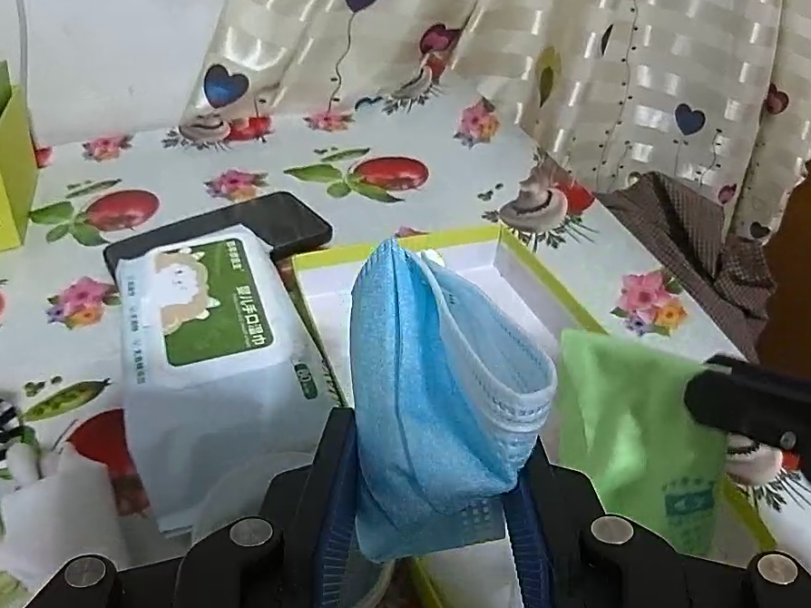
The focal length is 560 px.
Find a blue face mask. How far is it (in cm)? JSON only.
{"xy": [450, 385], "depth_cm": 10.2}
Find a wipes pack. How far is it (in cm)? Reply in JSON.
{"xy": [228, 388], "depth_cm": 21.7}
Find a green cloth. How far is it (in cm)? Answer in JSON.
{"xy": [626, 429], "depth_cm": 18.6}
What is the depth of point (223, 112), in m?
0.544
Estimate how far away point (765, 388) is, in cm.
14.4
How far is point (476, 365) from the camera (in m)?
0.101
